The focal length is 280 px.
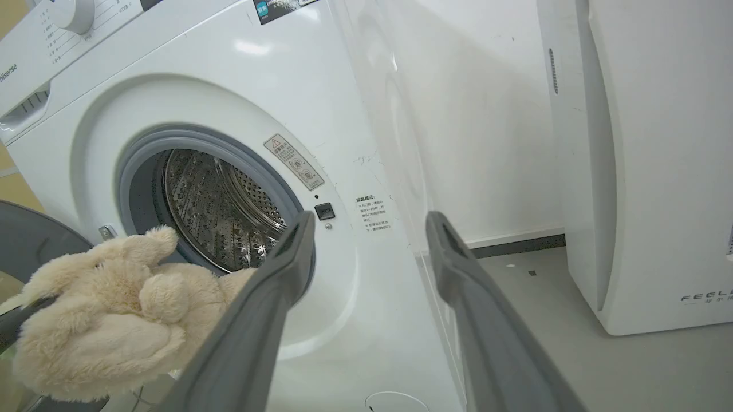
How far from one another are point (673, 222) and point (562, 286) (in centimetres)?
35.3

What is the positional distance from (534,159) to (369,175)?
0.631 meters

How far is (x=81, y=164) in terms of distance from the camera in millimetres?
422

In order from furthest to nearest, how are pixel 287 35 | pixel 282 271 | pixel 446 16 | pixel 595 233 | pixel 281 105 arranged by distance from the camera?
pixel 446 16 > pixel 595 233 > pixel 281 105 > pixel 287 35 > pixel 282 271

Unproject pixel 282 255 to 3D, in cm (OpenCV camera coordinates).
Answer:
(-2.6, 1.6, 8.9)

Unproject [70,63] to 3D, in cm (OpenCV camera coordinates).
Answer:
(-37.7, -17.8, 33.8)

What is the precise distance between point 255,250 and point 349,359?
0.379 meters

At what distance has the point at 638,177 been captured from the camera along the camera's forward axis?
1.308 feet

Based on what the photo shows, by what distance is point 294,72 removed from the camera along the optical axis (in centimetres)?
28.5

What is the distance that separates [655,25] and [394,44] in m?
0.509

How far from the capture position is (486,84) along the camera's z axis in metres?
0.702

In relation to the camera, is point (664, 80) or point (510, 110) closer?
point (664, 80)

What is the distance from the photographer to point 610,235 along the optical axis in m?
0.494

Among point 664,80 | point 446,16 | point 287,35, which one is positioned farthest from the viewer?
point 446,16

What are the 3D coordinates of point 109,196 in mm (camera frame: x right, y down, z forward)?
(-418, -11, 446)

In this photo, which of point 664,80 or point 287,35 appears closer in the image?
point 287,35

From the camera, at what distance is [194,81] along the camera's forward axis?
322 millimetres

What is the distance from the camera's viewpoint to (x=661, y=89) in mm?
347

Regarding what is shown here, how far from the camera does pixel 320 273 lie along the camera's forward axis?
418 millimetres

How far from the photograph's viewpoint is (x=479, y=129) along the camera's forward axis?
2.453 ft

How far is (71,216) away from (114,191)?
105mm

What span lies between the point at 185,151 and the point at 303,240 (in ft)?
1.786

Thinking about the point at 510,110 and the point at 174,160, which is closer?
the point at 174,160
